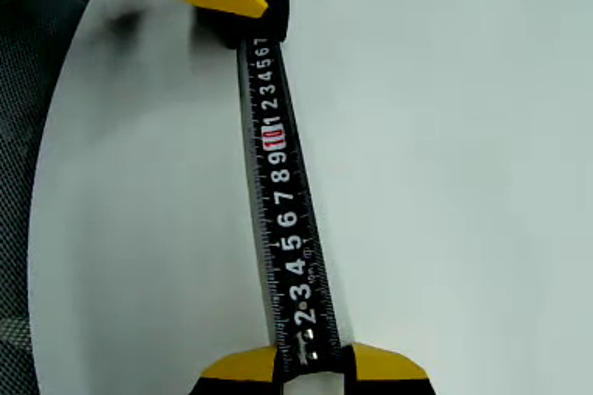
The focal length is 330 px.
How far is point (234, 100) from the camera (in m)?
0.18
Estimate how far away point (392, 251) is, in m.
0.14
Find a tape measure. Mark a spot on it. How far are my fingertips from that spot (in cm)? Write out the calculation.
Where the fingertips would meet: at (324, 333), depth ≈ 12.5 cm
Tape measure: at (291, 263), depth ≈ 11.8 cm
Ahead = object depth - fingertip depth = 11.8 - 12.5 = -0.7 cm
Right of the fingertips ≈ -1.3 cm
Down from the fingertips ≈ -3.2 cm
Distance = √(ahead² + right² + down²) = √((-0.7)² + (-1.3)² + (-3.2)²) = 3.5 cm
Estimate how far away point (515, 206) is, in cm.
14.5
